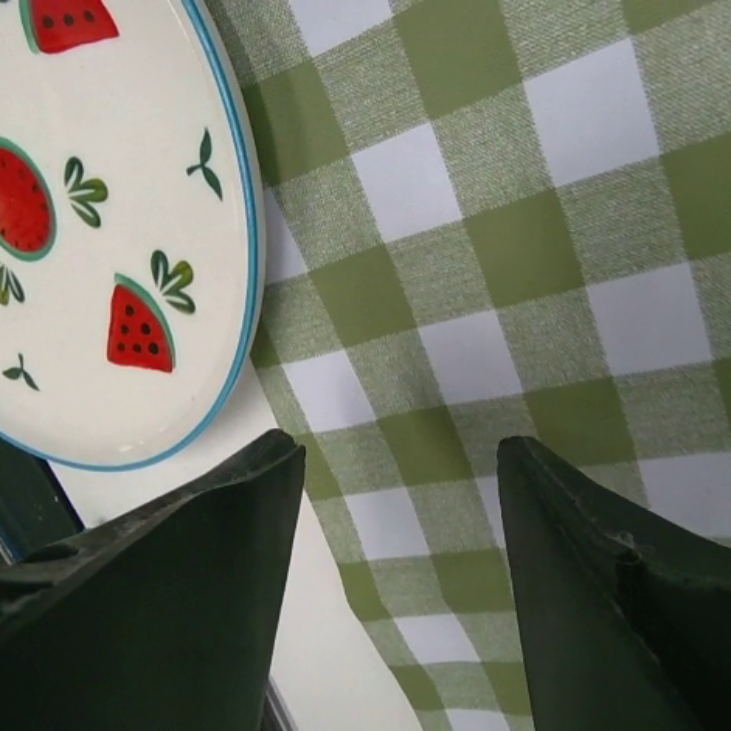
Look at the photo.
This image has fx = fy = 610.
1. Gripper needs to go left or right to reach the plate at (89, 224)?
1) left
2) right
1
2. Work out how far left or right the cloth at (602, 228) is from the claw.
1) 4.8 centimeters left
2) 4.8 centimeters right
2
3. What depth does the camera see the cloth at (602, 228) at?
1) 8.4 centimeters
2) 14.2 centimeters
3) 24.1 centimeters
4) 5.0 centimeters
2
4. distance camera the plate
1) 19.8 centimeters
2) 33.5 centimeters
1
